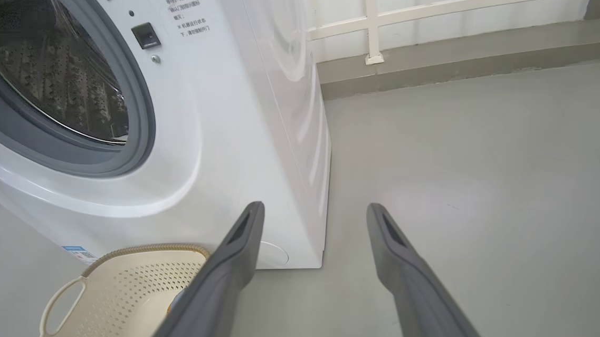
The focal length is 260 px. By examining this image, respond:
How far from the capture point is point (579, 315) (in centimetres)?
34.0

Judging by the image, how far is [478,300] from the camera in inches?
15.57

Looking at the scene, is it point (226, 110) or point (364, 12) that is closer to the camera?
point (226, 110)

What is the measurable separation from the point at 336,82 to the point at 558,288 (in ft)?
2.817

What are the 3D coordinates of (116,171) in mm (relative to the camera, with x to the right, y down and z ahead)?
(-277, 4, 395)

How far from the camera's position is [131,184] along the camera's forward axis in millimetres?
414

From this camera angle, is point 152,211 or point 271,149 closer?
point 271,149

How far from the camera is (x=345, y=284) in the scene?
1.553ft

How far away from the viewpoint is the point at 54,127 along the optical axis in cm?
43.1

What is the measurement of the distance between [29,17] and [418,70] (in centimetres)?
104.3

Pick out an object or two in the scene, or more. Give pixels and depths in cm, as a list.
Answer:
- white railing (444, 9): 90.8 cm

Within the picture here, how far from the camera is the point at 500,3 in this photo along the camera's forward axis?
0.870m

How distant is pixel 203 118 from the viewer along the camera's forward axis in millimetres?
290

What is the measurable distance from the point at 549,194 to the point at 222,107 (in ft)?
2.099

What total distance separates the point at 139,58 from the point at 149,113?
0.070 m

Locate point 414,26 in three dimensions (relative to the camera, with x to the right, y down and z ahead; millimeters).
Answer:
(482, -595, 1059)

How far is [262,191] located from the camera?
35.7 cm

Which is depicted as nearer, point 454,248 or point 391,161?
point 454,248
